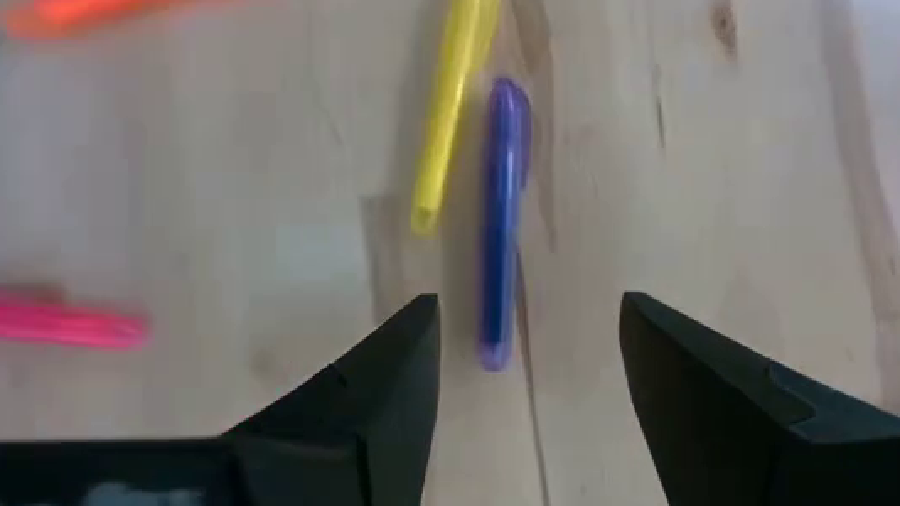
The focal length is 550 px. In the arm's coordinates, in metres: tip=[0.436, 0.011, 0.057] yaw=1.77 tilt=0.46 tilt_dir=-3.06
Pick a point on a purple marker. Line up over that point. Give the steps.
Purple marker: pixel (501, 216)
Where the gripper would land: (512, 309)
Gap right in the picture ≈ -0.003 m
Gap up in the picture ≈ 0.028 m
Picture right, in the arm's axes = (cos(yaw), sin(yaw)) = (cos(1.77), sin(1.77)) = (-0.198, 0.980)
Picture up, in the arm's axes = (-sin(yaw), cos(yaw)) = (-0.980, -0.198)
Move = gap right × picture right + gap up × picture up = -0.003 × (-0.198, 0.980) + 0.028 × (-0.980, -0.198) = (-0.027, -0.008) m
Target = tip + move = (0.436, 0.011) + (-0.027, -0.008) = (0.409, 0.003) m
Length of the move = √((-0.027)² + (-0.008)²) = 0.028 m
Lined up already (within 0.02 m)? 0.028 ≥ 0.02, so no
